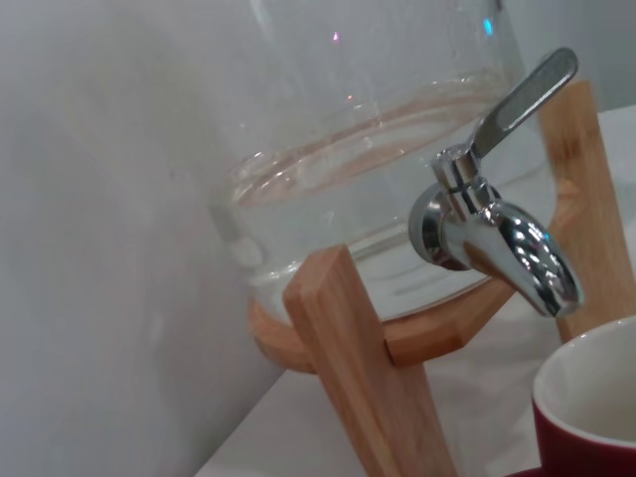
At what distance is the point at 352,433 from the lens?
20.8 cm

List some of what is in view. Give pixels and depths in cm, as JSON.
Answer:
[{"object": "chrome faucet", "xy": [494, 239], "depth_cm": 18.5}]

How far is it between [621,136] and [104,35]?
47.1 centimetres

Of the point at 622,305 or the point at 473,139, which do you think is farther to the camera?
the point at 622,305

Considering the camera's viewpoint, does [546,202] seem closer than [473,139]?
No

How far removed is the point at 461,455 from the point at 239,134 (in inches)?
8.94

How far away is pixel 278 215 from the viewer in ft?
0.745

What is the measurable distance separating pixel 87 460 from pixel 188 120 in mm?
208

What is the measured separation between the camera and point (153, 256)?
0.364 metres

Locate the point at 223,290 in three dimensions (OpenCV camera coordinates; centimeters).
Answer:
(-5.9, 3.3, 40.4)

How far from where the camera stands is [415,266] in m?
0.225

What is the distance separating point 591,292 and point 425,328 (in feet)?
0.453

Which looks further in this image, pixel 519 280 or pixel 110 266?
pixel 110 266

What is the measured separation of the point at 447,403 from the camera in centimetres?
33.2

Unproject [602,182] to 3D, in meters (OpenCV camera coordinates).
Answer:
(0.140, -0.028, 0.294)

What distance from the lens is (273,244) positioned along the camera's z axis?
237mm

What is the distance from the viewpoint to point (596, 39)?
32.28 inches

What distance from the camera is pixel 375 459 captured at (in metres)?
0.209
